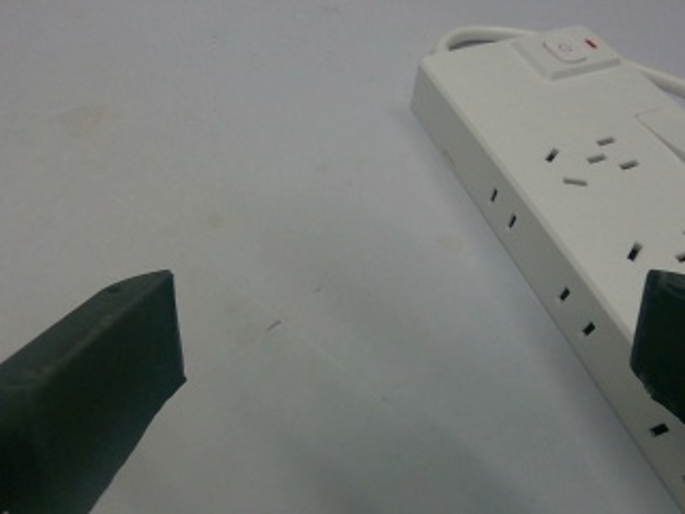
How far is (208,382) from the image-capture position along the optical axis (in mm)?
142

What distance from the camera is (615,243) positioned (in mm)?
140

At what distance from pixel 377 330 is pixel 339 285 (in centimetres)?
2.1

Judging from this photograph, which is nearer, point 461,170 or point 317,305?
point 317,305

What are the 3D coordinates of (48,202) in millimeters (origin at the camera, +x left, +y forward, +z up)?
(113, 182, 21)

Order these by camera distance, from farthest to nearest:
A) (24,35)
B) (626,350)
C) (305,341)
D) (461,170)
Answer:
(24,35) > (461,170) > (305,341) > (626,350)

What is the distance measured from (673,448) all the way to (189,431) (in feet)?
0.429

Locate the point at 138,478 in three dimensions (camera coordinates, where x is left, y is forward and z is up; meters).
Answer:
(0.055, 0.127, -0.060)

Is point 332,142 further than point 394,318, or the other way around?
point 332,142

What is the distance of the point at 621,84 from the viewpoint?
183 mm

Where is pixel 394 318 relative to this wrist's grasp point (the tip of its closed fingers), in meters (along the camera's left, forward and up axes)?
(-0.004, 0.042, -0.014)

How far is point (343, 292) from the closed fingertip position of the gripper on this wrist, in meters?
0.049

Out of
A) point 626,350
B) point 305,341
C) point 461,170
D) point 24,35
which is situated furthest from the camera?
point 24,35

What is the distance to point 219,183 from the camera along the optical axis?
18.7 cm

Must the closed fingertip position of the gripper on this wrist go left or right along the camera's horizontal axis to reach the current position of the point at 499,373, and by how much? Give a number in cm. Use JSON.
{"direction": "right", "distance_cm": 3.5}

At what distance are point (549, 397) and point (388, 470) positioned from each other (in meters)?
0.053

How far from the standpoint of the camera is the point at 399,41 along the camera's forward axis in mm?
243

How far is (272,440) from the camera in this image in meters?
0.132

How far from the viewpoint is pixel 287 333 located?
151mm

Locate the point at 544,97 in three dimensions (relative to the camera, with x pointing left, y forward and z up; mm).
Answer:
(-79, 178, 63)

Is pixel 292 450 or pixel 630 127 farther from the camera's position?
pixel 630 127

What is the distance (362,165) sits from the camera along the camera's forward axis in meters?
0.193

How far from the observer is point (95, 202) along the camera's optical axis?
182 millimetres

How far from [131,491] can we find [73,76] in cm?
19.5

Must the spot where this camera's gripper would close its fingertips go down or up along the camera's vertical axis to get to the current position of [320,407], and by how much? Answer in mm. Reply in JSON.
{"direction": "down", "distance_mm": 38}

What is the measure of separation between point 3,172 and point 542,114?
0.214 meters

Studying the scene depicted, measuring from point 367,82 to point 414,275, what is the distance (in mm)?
110
